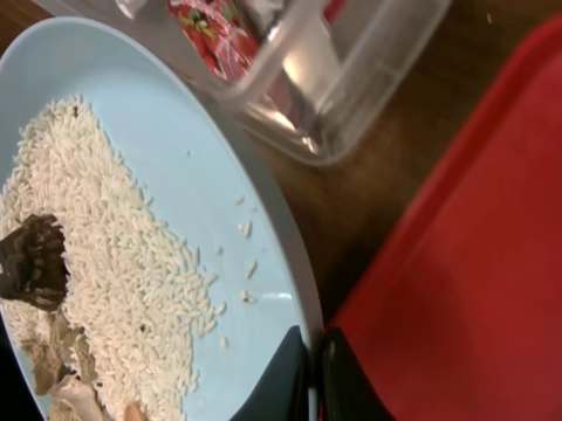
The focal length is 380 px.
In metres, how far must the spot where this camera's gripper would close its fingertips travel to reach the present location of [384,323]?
0.130

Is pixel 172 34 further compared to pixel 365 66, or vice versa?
pixel 172 34

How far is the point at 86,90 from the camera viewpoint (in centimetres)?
13.9

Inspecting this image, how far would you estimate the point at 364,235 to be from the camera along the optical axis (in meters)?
0.217

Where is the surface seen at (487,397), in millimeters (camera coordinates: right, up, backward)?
(110, -100, -190)

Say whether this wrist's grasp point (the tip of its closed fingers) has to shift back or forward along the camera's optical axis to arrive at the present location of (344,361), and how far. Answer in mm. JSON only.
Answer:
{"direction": "back", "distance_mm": 23}

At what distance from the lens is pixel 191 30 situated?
244 mm

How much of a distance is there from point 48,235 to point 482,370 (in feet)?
0.706

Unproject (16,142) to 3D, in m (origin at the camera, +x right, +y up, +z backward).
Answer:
(-0.101, 0.026, -0.157)

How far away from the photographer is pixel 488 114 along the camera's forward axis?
0.189m

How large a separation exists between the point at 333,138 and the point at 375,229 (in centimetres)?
5.9

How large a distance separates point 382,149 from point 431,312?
0.315 feet

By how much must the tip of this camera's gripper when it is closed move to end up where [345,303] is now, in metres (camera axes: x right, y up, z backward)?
(0.028, -0.018, -0.115)

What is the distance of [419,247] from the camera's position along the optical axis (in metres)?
0.204

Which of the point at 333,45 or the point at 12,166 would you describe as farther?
the point at 333,45

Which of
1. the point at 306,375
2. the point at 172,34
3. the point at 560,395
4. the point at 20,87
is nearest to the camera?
the point at 306,375

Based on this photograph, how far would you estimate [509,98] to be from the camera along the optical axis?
0.615 feet

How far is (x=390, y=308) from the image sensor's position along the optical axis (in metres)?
0.210

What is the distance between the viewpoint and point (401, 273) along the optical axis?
208 mm

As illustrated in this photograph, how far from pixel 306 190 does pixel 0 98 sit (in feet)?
0.479

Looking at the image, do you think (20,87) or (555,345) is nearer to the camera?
(20,87)

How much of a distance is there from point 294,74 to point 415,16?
0.246 ft

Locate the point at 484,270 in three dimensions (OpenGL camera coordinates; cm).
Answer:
(10.8, -3.2, -19.2)

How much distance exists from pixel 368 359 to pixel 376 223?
7.8 cm

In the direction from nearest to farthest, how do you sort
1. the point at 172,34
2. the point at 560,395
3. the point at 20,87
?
the point at 20,87
the point at 560,395
the point at 172,34

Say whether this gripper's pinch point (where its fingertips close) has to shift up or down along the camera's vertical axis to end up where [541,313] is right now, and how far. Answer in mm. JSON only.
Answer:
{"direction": "down", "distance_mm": 19}

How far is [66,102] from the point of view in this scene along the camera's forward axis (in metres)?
0.145
